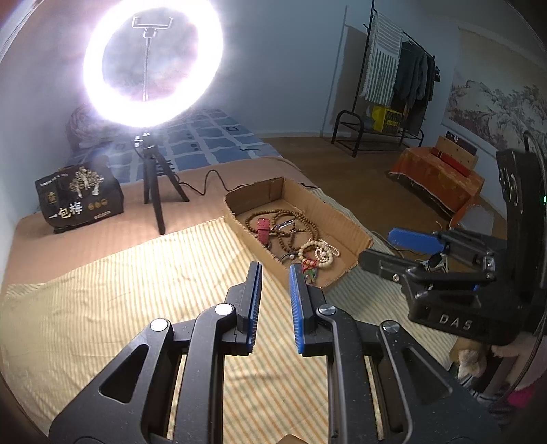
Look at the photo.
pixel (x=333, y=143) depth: 197.6 cm
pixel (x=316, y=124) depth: 203.7 cm
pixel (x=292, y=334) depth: 26.9 cm
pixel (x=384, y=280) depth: 36.1 cm
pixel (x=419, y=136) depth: 236.8 cm
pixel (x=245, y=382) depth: 20.6 cm
